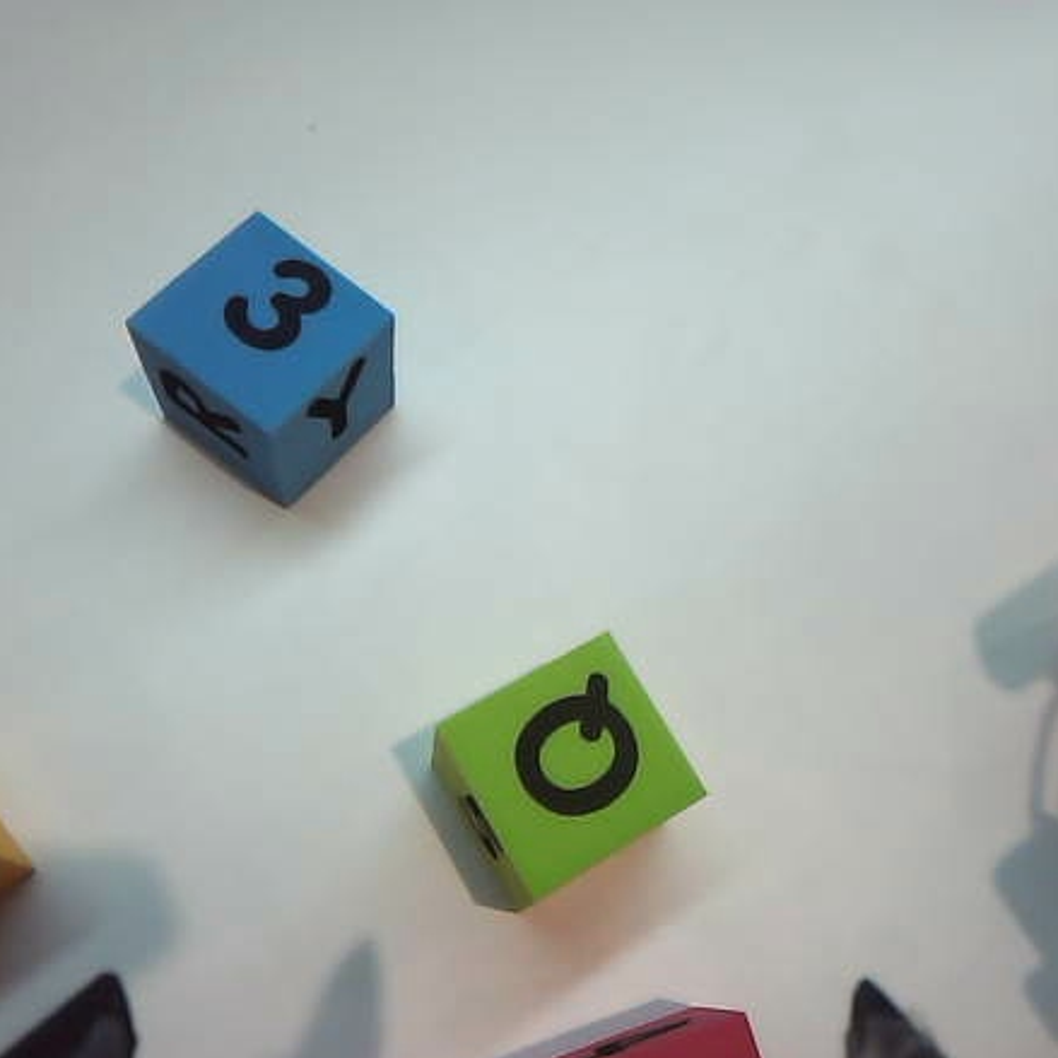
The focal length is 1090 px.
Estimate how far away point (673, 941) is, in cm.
31.2
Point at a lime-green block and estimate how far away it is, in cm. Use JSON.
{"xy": [562, 765], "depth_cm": 27.2}
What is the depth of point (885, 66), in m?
0.436
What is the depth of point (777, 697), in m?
0.341
